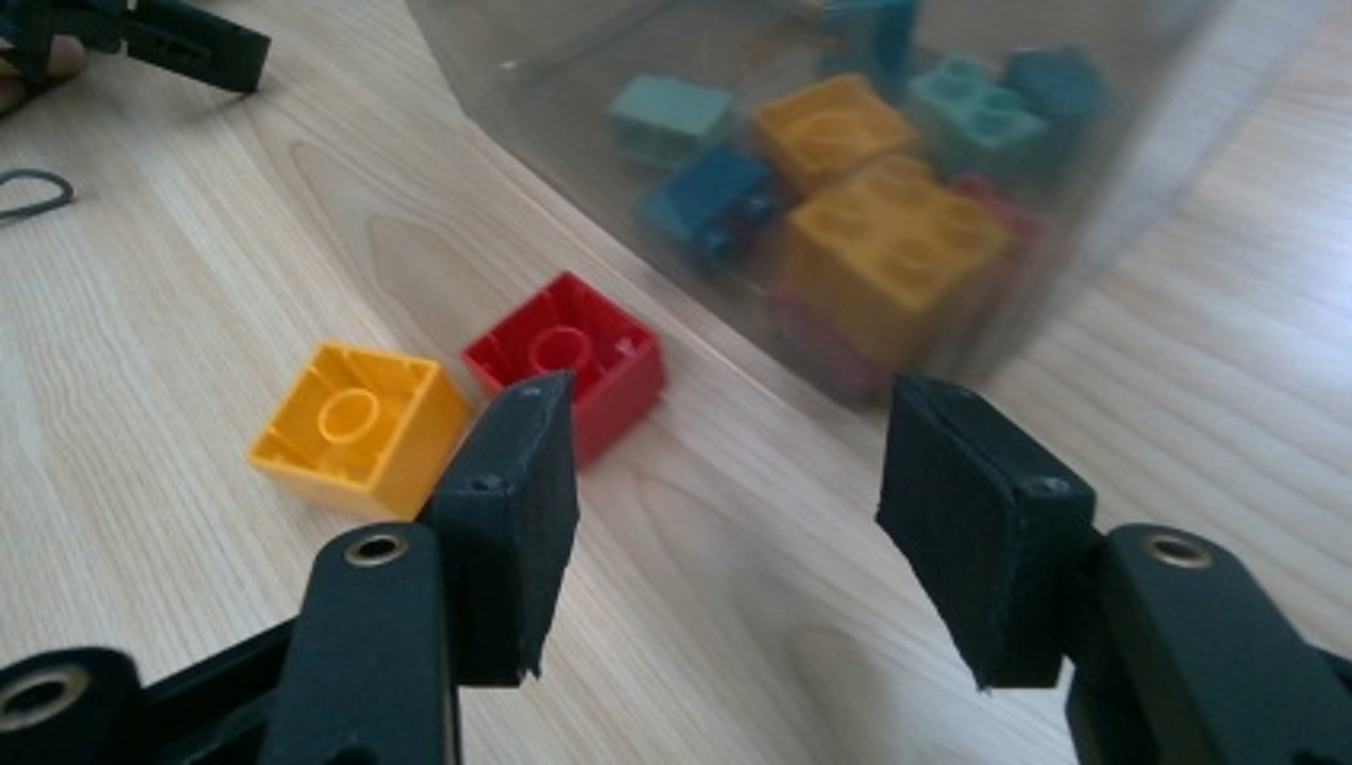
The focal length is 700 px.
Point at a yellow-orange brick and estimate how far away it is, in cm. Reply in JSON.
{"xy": [358, 438], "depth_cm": 14.2}
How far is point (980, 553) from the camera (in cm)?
7.6
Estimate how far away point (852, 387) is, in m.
0.151
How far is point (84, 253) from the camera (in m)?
0.223
